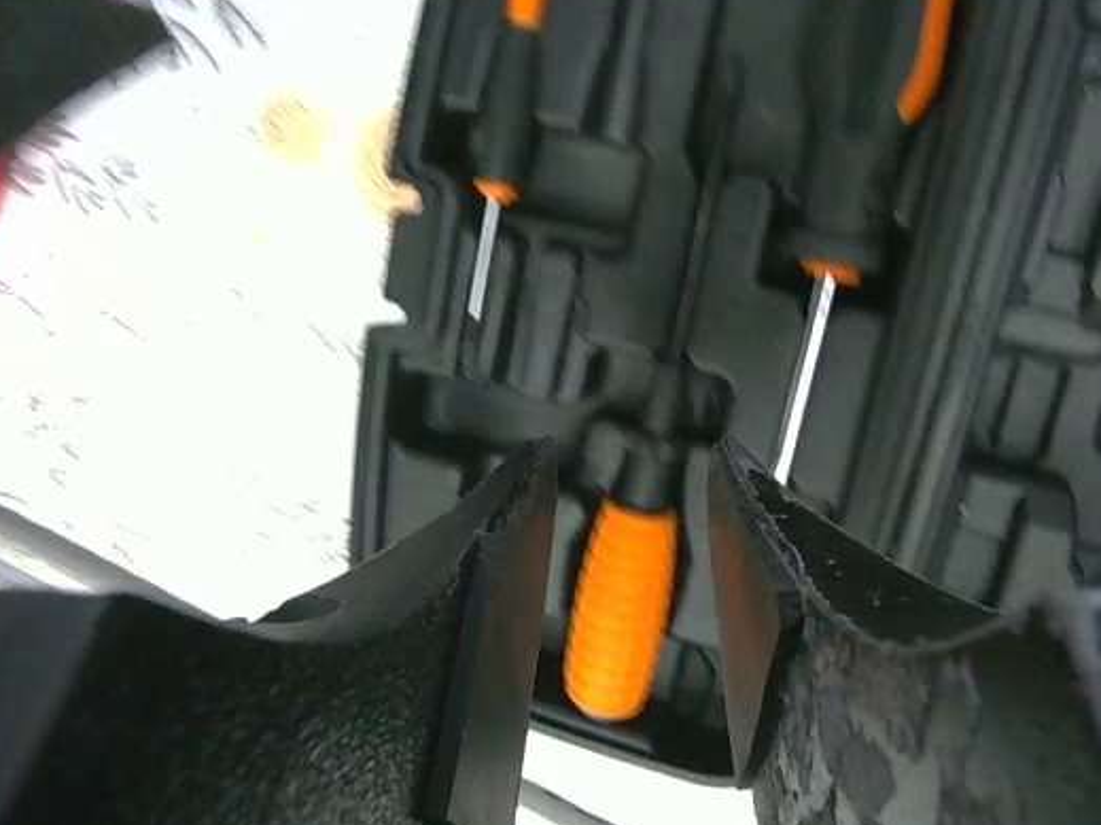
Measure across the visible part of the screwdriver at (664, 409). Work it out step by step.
Actual span ≈ 18.0 cm
Endpoints: (597, 716), (739, 75)
Span in pixels = sqrt((739 - 597)^2 + (716 - 75)^2) = 657 px
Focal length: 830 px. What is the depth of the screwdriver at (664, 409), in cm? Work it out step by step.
Distance from the camera = focal length * actual span / span in pixels = 830 * 18.0 / 657 = 22.7 cm
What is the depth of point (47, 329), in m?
0.302
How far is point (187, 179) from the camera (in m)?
0.279
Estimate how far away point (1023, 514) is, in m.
0.209
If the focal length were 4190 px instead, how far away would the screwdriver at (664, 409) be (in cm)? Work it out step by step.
Distance from the camera = focal length * actual span / span in pixels = 4190 * 18.0 / 657 = 114.8 cm
